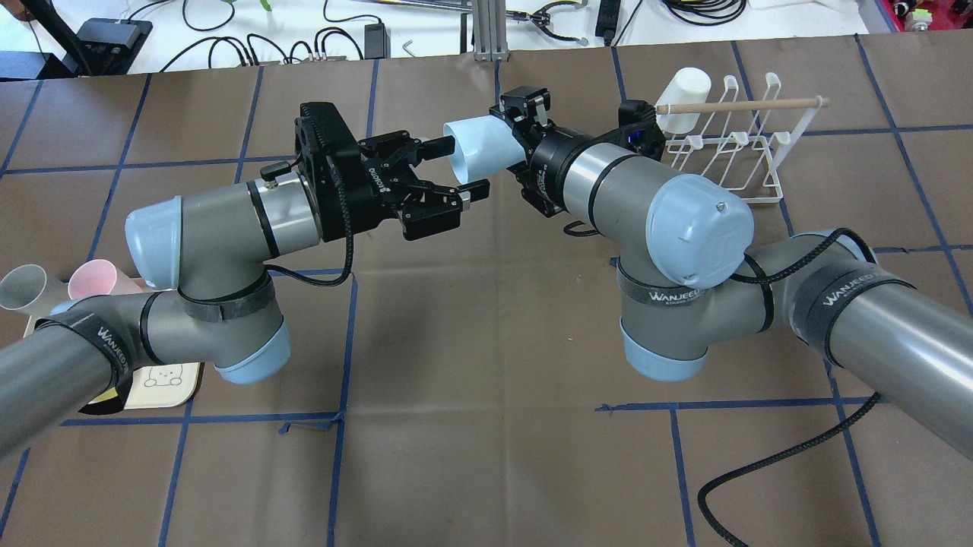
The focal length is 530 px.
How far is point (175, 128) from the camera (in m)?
1.047
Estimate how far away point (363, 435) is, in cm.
78.1
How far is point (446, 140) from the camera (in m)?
0.603
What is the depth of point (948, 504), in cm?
71.2
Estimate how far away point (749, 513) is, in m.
0.714
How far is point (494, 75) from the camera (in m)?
1.050
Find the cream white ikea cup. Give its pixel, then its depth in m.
(689, 85), 0.816 m
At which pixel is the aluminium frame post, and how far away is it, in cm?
(491, 45), 103.6 cm
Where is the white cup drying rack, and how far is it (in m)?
(768, 161), 0.926 m
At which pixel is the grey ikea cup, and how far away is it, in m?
(26, 289), 0.859 m
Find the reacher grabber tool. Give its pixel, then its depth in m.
(540, 15), 1.215 m
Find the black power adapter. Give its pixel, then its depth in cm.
(607, 15), 118.7 cm
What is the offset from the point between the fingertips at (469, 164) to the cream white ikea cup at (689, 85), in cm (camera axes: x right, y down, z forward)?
33.0, -16.9, 23.3
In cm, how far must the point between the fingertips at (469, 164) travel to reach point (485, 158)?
2.0
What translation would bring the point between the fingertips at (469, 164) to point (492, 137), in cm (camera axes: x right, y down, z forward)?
2.6, -3.1, 0.5
